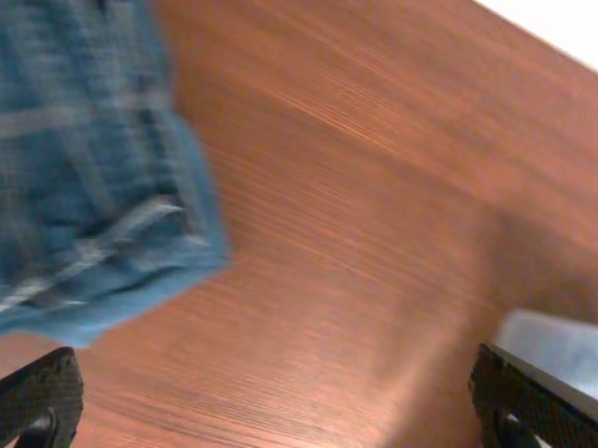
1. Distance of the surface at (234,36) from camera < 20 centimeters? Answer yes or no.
no
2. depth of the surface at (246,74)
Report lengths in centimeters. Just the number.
30.7
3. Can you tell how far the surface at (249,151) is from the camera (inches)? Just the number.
12.2
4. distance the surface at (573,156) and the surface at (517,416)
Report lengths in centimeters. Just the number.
38.0
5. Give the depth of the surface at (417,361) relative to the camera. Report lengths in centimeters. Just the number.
35.4
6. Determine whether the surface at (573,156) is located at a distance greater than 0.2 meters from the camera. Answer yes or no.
yes
